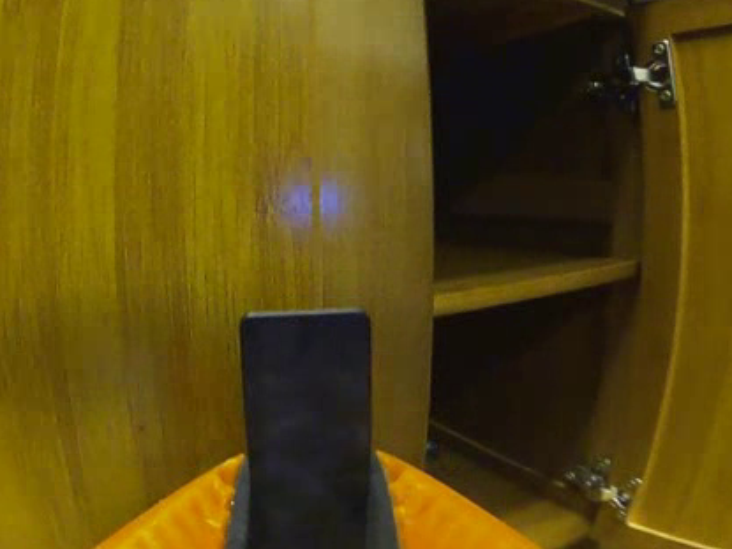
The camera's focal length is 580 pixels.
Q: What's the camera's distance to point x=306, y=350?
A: 13.2 cm
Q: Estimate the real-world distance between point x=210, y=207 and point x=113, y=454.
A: 9.5 cm
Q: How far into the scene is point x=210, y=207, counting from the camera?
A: 16.0 cm
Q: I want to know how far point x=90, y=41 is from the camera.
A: 14.3 cm
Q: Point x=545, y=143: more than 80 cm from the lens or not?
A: no
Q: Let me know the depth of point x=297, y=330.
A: 13.1 cm
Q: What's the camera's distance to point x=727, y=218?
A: 31.6 cm
